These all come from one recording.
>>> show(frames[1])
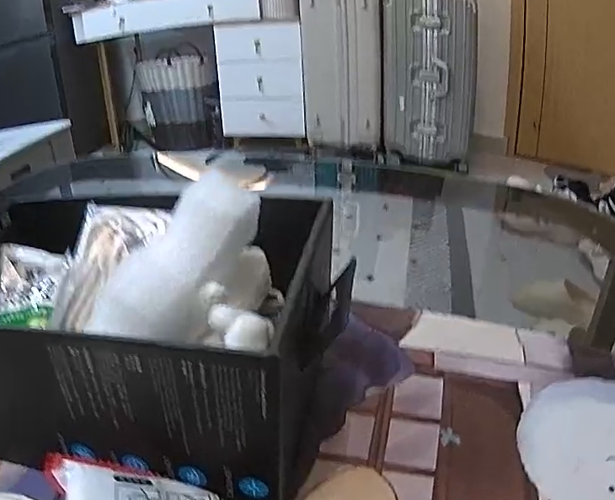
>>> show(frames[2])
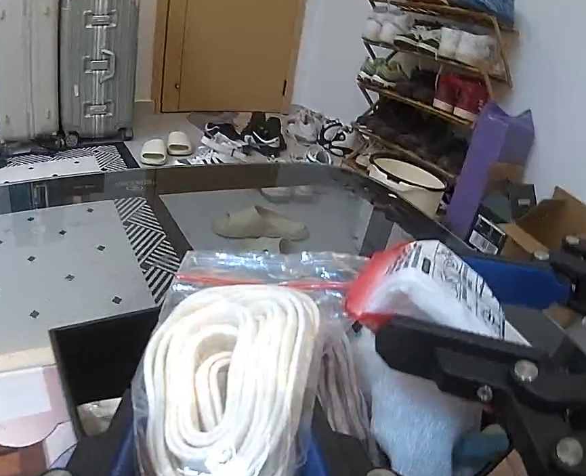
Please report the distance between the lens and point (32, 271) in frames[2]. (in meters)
Its depth is about 0.27 m.

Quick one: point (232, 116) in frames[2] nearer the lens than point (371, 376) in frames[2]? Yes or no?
no

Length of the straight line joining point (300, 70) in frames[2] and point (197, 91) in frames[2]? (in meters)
approx 0.70 m

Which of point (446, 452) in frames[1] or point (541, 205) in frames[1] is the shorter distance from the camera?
Point (446, 452) in frames[1] sits closer.

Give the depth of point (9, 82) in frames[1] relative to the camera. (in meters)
Looks like 2.13 m.

